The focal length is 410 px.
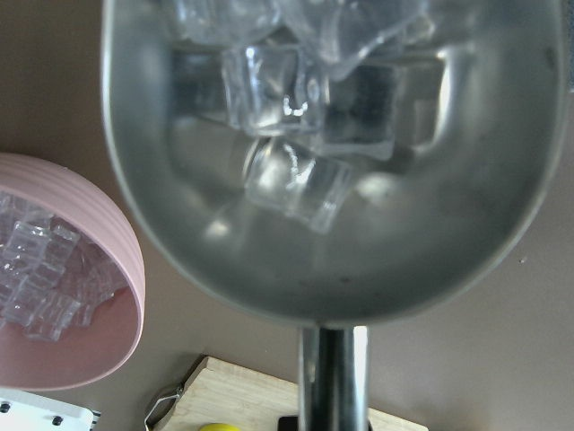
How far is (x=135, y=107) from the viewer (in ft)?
0.720

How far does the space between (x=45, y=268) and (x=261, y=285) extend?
0.258 metres

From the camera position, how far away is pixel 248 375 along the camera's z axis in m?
0.472

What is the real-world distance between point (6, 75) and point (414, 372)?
49.4 cm

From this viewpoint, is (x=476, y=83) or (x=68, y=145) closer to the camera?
(x=476, y=83)

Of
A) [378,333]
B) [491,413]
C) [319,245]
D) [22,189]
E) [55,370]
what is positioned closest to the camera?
[319,245]

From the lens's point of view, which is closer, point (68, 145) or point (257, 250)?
point (257, 250)

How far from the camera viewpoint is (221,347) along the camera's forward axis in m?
0.458

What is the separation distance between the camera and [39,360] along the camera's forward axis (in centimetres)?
34.5

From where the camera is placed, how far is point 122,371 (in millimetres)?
475

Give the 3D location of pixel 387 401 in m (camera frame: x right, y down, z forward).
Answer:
(0.126, 0.238, 0.527)

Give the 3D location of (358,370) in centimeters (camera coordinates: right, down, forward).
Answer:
(1.7, 3.9, 10.3)

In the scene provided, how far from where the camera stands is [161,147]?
0.714 ft

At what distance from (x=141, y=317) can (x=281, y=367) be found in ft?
0.779

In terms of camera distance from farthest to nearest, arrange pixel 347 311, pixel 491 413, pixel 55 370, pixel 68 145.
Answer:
pixel 491 413 > pixel 55 370 > pixel 68 145 > pixel 347 311

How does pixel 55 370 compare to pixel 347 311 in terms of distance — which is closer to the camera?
pixel 347 311

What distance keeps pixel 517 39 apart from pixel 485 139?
5.4cm

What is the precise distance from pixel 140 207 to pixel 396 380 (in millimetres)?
405

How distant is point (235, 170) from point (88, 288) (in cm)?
22.3

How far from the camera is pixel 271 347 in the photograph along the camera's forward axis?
0.461 m

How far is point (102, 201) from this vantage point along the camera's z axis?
29.1 cm

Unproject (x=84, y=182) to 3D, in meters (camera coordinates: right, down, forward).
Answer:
(-0.143, -0.022, 0.292)

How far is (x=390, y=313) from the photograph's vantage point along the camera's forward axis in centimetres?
13.6
